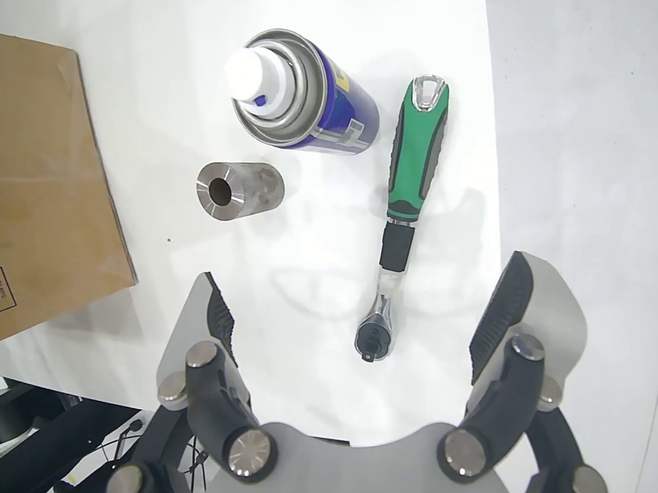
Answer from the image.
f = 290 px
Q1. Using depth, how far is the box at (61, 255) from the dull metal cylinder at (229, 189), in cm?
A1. 18.4

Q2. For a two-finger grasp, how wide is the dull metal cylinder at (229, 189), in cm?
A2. 3.6

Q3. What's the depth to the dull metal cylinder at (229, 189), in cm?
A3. 20.4

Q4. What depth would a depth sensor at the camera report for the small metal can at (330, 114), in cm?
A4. 12.6

